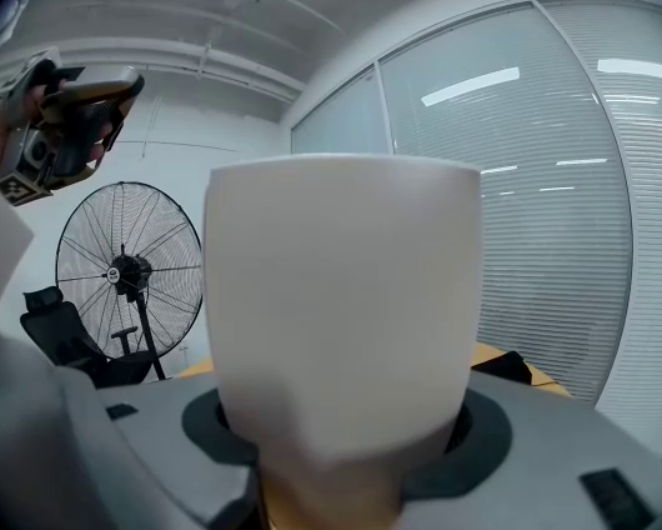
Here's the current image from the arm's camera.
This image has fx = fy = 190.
> How far is the folder located at x=345, y=305 from me, looking through this camera? (Unit: centimeters)
5.1
> In this image, is the point at x=421, y=139 over 170 centimetres away from the camera?
Nope
> Which is the more distant of the point at x=176, y=158 and the point at x=379, y=418?
point at x=176, y=158
> is the camera less than 29 centimetres away from the point at x=498, y=333
Nope
> Does the point at x=214, y=158 sit beyond the 60 centimetres mark from the camera?
Yep
> Where along the depth axis is the point at x=259, y=153, counting from the camera? (Unit: centimeters)
180.2
> How far away from the viewer does the point at x=487, y=224 sit? (Unit: centimeters)
66.4
